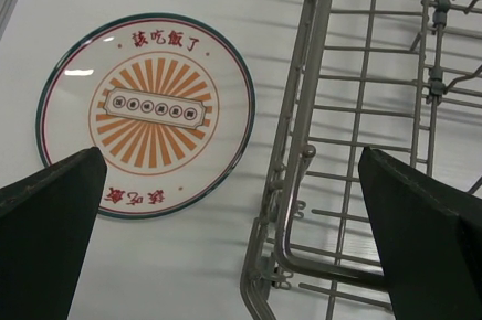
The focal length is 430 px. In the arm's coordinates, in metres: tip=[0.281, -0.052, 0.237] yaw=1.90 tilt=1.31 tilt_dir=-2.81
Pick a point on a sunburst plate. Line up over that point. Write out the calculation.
Sunburst plate: at (146, 116)
Going straight down, the gripper lands at: (243, 245)
Gap right in the image ~ -0.088 m
Gap up in the image ~ 0.114 m
Image right, in the arm's axes = (cos(yaw), sin(yaw)) = (cos(1.90), sin(1.90)) = (-0.323, 0.946)
Image up, in the arm's axes = (-sin(yaw), cos(yaw)) = (-0.946, -0.323)
Move = gap right * image right + gap up * image up = -0.088 * (-0.323, 0.946) + 0.114 * (-0.946, -0.323) = (-0.079, -0.120) m
Goal = tip + move = (0.281, -0.052) + (-0.079, -0.120) = (0.202, -0.172) m
Distance to move = sqrt((-0.079)**2 + (-0.120)**2) = 0.144 m
Already lined up (within 0.02 m)? 0.144 >= 0.02, so no
